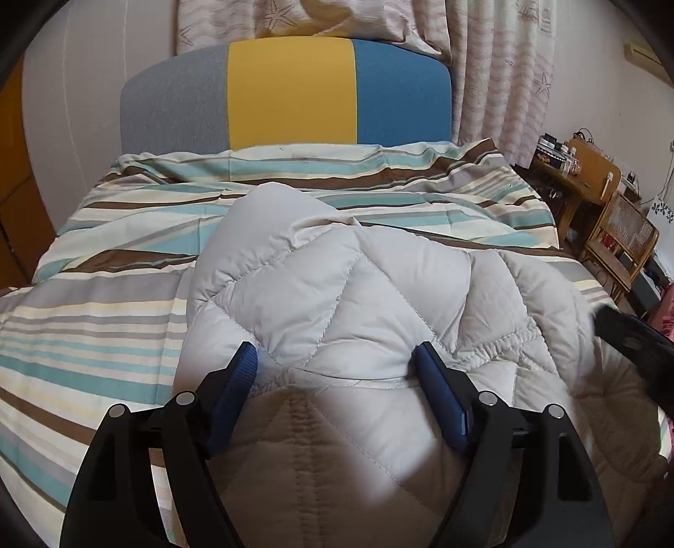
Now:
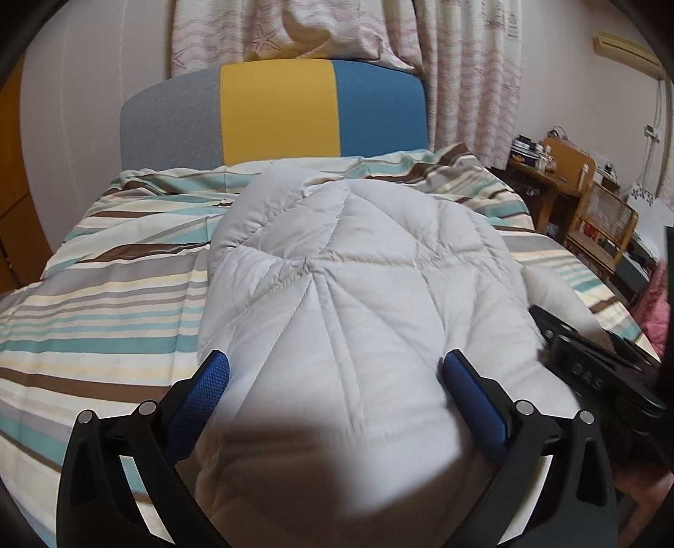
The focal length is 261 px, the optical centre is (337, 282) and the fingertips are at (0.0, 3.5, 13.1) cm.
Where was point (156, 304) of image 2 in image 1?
[136, 338]
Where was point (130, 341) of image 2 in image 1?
[111, 382]
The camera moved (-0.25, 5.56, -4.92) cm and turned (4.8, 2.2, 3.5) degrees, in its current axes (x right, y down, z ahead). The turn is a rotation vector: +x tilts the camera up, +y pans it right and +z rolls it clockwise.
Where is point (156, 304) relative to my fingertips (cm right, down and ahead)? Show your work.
Same point in image 1: (136, 338)
Lens distortion: too large to triangulate
Estimated depth ≈ 22.0 cm
Right of the camera ≈ -18.6 cm
Down from the camera ≈ 2.2 cm
Offset = (right, down, depth) − fingertips = (-18.6, 2.2, 22.0) − (0.0, 3.5, 13.1) = (-18.6, -1.3, 8.9) cm
Between the fingers? no
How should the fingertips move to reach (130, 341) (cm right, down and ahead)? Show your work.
Same point in image 1: (111, 382)
Lens distortion: too large to triangulate
Estimated depth ≈ 18.0 cm
Right of the camera ≈ -19.1 cm
Down from the camera ≈ 5.5 cm
Offset = (right, down, depth) − fingertips = (-19.1, 5.5, 18.0) − (0.0, 3.5, 13.1) = (-19.1, 2.0, 4.9) cm
Between the fingers? no
